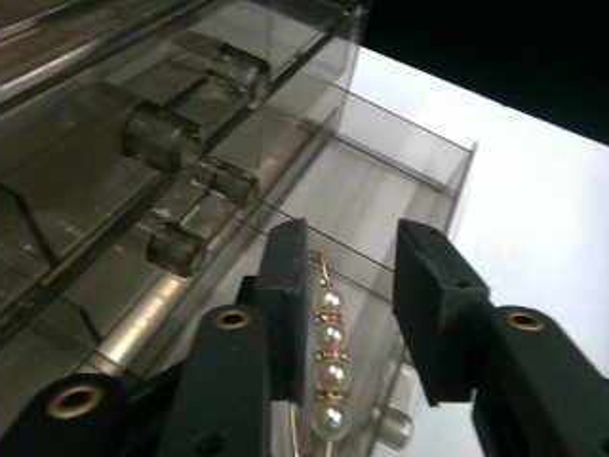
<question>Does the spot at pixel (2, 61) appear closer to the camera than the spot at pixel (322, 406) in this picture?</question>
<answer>yes</answer>
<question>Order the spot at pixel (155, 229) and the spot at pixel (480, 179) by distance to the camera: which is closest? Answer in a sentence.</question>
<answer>Of the spot at pixel (480, 179) and the spot at pixel (155, 229), the one nearer the lens is the spot at pixel (155, 229).</answer>
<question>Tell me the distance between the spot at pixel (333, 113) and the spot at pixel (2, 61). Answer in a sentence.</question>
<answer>The vector from the spot at pixel (333, 113) to the spot at pixel (2, 61) has a length of 15.7 centimetres.</answer>
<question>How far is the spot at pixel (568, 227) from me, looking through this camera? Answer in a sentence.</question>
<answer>From the viewpoint of this photo, the spot at pixel (568, 227) is 20.2 centimetres away.</answer>
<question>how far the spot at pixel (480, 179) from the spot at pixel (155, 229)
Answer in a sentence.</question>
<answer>The 3D distance between the spot at pixel (480, 179) and the spot at pixel (155, 229) comes to 17.4 centimetres.</answer>
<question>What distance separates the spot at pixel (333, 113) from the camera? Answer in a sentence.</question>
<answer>From the lens, the spot at pixel (333, 113) is about 19.5 centimetres away.</answer>
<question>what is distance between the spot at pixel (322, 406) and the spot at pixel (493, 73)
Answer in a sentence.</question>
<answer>The Euclidean distance from the spot at pixel (322, 406) to the spot at pixel (493, 73) measures 30.8 centimetres.</answer>
